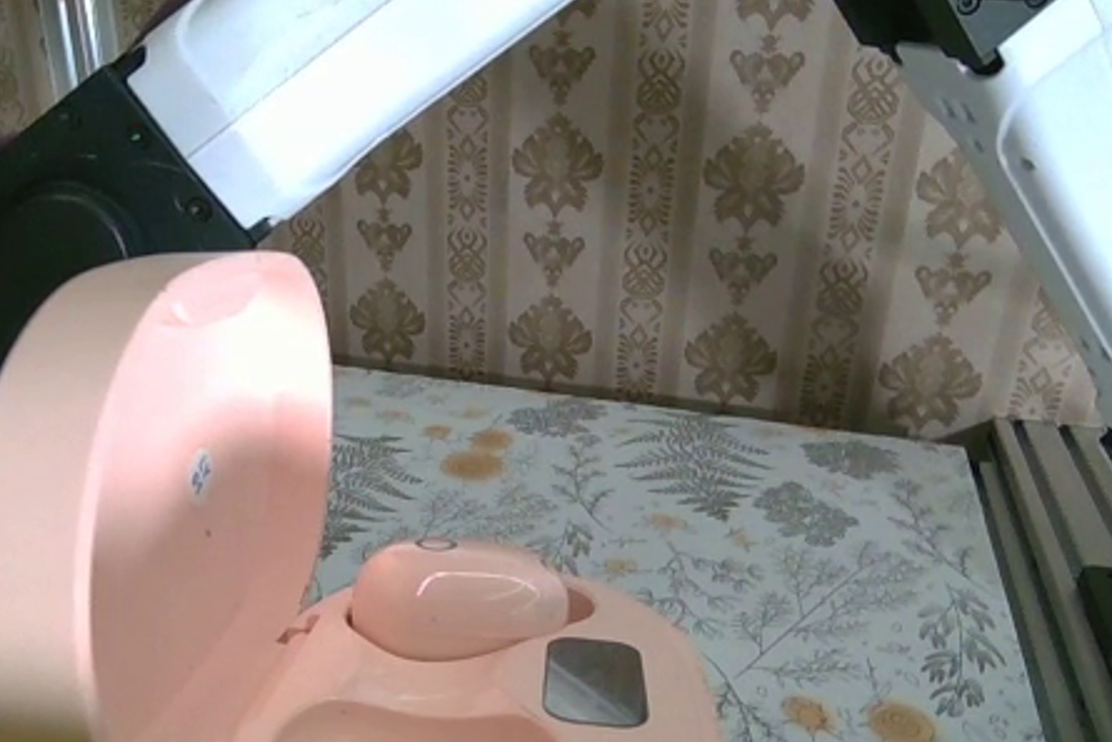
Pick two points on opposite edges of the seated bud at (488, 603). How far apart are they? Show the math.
Actual span ≈ 2.1 cm
Endpoints: (352, 596), (571, 608)
Span in pixels = √((571 - 352)² + (608 - 596)²) = 219 px
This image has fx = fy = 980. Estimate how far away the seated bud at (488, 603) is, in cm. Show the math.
Distance from the camera = focal length × actual span / span in pixels = 980 × 2.1 / 219 = 9.4 cm
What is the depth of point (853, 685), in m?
0.43
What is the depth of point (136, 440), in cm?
6.9
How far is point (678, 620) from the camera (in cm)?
47.9
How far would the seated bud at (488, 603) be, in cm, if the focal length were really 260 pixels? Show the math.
Distance from the camera = focal length × actual span / span in pixels = 260 × 2.1 / 219 = 2.5 cm
